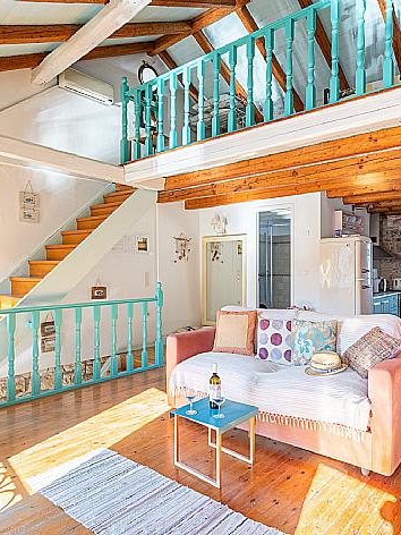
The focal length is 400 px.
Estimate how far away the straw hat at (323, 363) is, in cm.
300.0
